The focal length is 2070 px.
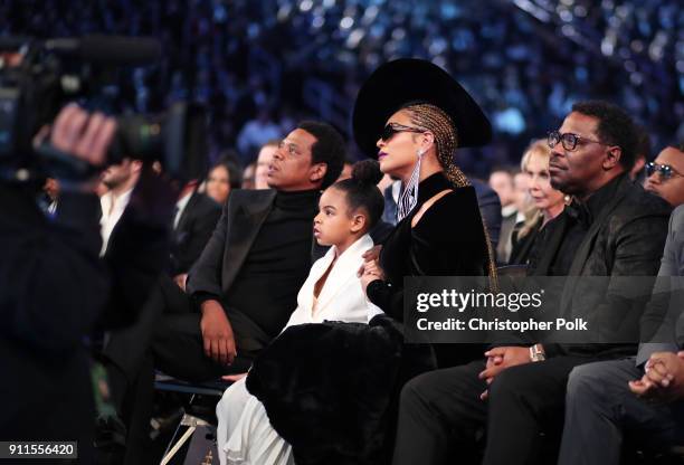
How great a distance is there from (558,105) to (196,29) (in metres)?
5.27

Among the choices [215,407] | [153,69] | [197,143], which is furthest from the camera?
[153,69]

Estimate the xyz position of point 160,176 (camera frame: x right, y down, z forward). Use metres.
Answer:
(-0.41, -0.13, 4.68)

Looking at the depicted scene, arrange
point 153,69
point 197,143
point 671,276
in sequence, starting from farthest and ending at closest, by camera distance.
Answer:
point 153,69
point 671,276
point 197,143

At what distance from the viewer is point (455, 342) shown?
889 cm

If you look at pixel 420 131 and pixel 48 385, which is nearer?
pixel 48 385

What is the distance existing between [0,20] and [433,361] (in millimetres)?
18778

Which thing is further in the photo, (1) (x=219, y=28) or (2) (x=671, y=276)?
(1) (x=219, y=28)

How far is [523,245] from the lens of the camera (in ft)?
37.0

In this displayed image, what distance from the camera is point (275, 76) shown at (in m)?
29.7

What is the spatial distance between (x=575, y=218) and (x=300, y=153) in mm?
1922

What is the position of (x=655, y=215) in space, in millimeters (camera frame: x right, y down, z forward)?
(1268, -70, 8391)

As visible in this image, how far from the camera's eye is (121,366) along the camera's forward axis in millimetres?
8492

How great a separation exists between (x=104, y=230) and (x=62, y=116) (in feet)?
18.9

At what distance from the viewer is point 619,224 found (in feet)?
27.3

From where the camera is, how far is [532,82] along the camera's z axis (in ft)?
96.4

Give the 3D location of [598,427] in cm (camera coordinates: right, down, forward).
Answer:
(95, 72, 764)

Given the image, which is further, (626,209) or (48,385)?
(626,209)

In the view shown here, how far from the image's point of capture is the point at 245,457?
8891 millimetres

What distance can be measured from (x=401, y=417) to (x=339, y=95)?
21.7 meters

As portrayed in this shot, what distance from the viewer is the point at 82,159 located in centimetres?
438

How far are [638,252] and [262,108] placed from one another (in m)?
19.7

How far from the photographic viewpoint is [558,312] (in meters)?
8.48
